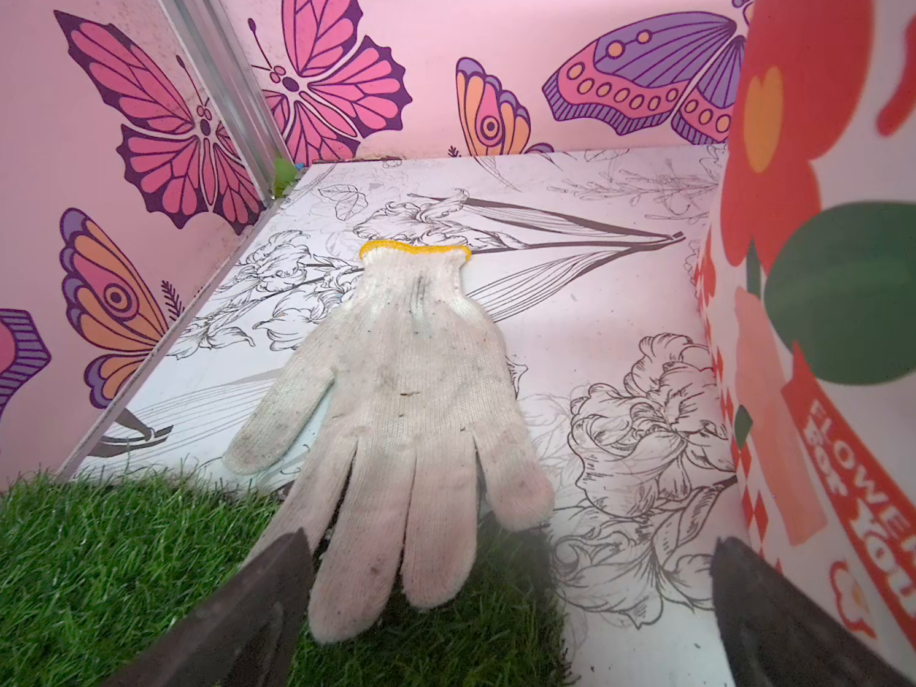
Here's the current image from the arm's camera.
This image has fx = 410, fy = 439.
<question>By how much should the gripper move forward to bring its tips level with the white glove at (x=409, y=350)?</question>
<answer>14.3 cm</answer>
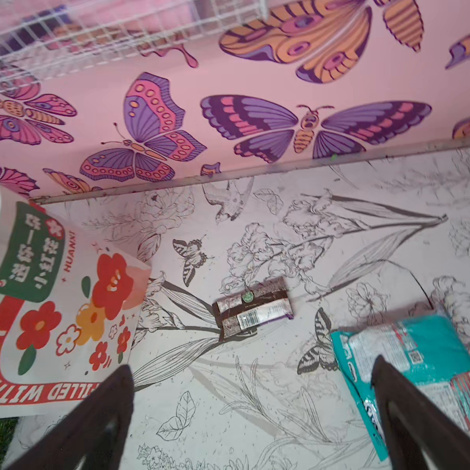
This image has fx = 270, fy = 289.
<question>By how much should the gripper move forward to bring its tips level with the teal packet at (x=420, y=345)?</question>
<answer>16.2 cm</answer>
